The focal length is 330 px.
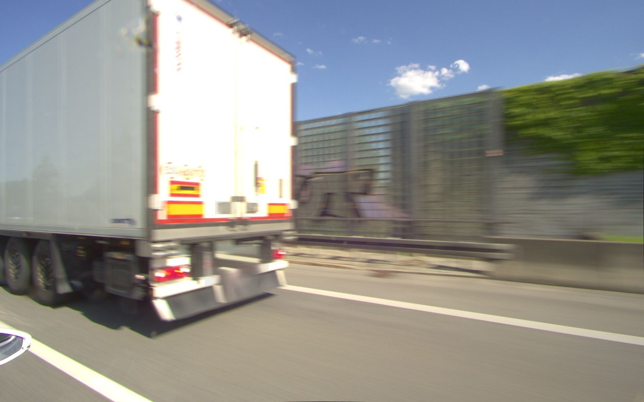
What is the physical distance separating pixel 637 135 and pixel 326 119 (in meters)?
7.06

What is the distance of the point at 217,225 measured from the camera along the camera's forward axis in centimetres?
324

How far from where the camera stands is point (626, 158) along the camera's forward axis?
23.9 feet

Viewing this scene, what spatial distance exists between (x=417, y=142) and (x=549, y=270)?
4.38 metres

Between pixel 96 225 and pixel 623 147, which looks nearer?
pixel 96 225

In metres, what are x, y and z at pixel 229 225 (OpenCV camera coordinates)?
(-0.99, 0.19, 3.53)

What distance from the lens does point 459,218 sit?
8.66 metres

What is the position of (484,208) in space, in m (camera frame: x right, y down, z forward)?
(4.35, 0.03, 8.82)

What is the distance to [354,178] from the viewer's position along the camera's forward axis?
10.2 metres

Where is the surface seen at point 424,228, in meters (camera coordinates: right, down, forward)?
(2.98, 0.61, 9.67)

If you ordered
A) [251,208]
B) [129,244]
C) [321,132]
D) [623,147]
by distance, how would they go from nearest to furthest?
[251,208] < [129,244] < [623,147] < [321,132]

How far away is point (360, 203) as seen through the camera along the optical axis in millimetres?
10080

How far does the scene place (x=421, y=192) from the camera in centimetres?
913

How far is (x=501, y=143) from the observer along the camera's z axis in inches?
340

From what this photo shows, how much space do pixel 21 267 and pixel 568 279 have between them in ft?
32.9

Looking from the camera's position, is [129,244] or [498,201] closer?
[129,244]

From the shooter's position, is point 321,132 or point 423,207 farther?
point 321,132

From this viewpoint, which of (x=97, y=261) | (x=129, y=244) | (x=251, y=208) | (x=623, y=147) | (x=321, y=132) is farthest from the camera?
(x=321, y=132)

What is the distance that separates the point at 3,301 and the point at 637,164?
12435 millimetres

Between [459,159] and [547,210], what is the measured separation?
2396 mm

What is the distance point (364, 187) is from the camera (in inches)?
396

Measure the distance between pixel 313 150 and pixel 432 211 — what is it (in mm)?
4289

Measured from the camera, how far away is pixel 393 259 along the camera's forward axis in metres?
8.45
